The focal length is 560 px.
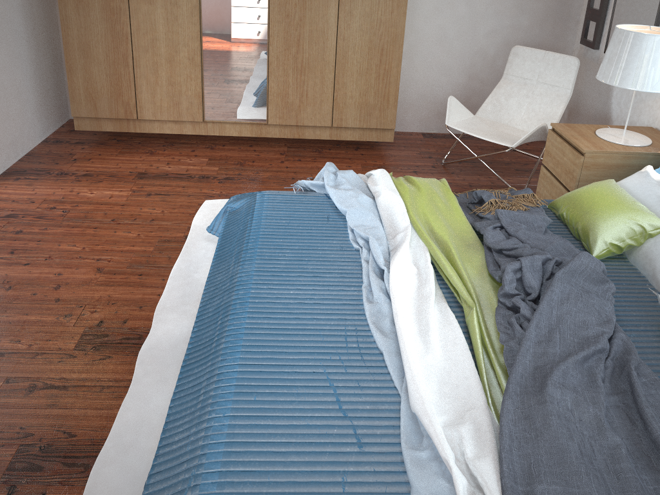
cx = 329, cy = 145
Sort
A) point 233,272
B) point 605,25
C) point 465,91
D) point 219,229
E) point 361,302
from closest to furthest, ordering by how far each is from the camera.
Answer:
point 361,302
point 233,272
point 219,229
point 605,25
point 465,91

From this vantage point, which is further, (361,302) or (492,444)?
(361,302)

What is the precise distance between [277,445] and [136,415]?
0.65m

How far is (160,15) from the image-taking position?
3.57 meters

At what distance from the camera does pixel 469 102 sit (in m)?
4.46

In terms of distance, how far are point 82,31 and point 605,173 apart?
10.5ft

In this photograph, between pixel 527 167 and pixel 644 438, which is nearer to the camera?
pixel 644 438

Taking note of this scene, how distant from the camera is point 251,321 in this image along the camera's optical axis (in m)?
1.82

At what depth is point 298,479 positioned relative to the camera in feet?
4.28

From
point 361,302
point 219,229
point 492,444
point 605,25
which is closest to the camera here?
point 492,444

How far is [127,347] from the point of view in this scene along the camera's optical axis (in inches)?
82.7

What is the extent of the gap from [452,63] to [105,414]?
339cm

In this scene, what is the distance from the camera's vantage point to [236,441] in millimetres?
1395

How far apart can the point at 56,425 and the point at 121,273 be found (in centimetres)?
83

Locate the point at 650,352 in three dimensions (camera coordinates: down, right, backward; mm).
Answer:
(654, 1014, -1779)

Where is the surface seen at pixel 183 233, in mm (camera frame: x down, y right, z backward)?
(453, -753, -2887)

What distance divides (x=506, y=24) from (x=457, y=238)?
2.53 meters

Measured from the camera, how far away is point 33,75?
12.5 feet

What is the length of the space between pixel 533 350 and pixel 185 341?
125 cm

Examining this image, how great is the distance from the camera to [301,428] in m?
1.44

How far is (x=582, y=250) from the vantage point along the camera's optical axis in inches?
92.6

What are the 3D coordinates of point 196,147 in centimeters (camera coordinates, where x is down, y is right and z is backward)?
(1, -95, -400)

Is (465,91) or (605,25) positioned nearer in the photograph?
(605,25)
